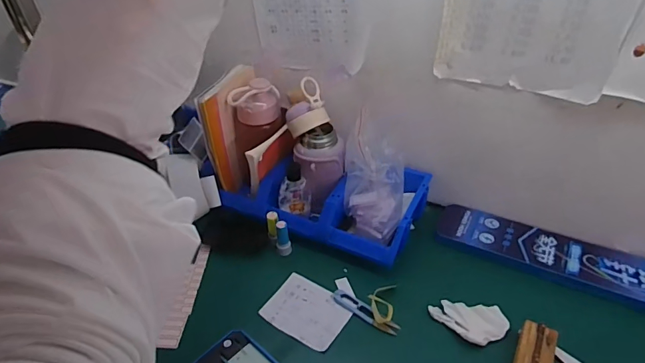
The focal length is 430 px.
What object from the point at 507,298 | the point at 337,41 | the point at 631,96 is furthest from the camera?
the point at 337,41

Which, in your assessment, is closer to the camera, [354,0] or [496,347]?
[496,347]

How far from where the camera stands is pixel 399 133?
0.743 m

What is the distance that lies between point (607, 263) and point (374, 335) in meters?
0.371

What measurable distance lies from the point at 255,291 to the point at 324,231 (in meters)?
0.142

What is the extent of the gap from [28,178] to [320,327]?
0.478 m

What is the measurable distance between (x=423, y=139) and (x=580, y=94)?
0.786ft

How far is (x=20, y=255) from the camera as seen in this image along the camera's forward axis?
0.158m

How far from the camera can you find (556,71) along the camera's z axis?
57.4 centimetres

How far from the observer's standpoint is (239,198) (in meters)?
0.762

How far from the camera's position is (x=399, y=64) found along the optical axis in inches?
27.10

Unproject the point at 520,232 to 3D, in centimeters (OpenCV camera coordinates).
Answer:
(31.9, 8.3, 70.8)

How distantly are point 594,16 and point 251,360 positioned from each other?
0.584 meters

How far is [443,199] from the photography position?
783 mm

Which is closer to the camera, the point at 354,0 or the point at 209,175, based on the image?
the point at 354,0

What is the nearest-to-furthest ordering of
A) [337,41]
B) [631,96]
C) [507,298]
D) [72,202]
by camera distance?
[72,202]
[631,96]
[507,298]
[337,41]

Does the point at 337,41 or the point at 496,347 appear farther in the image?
the point at 337,41

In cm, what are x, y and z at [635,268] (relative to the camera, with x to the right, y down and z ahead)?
(45.6, 12.9, 64.6)

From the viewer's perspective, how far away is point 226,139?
29.71 inches

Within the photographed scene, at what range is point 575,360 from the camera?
55.0 centimetres

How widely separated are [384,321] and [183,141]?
43.9cm

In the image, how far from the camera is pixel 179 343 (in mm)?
575

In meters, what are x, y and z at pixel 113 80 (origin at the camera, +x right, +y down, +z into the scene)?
(-0.096, -0.046, 0.197)
